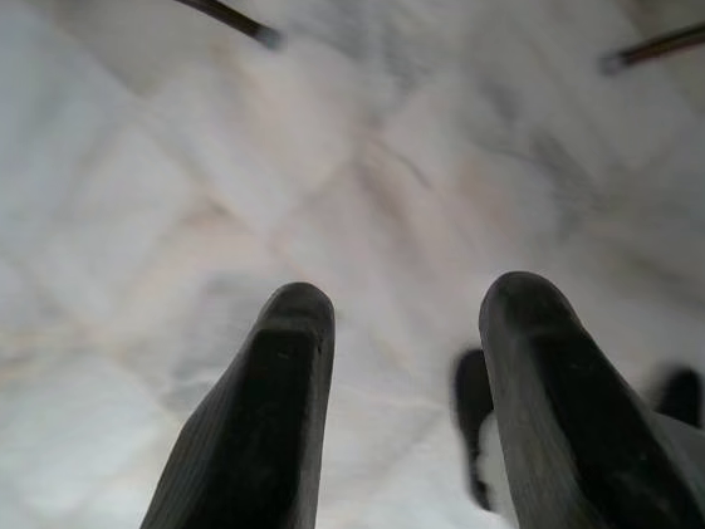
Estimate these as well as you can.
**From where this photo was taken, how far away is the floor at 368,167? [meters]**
0.683 meters from the camera.

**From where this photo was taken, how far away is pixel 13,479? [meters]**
0.703 meters from the camera.

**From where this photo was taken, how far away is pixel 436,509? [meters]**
0.617 meters from the camera.

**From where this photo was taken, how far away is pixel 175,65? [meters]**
0.798 meters from the camera.

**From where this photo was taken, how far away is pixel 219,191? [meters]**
0.707 meters from the camera.

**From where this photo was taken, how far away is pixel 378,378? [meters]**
0.644 meters from the camera.

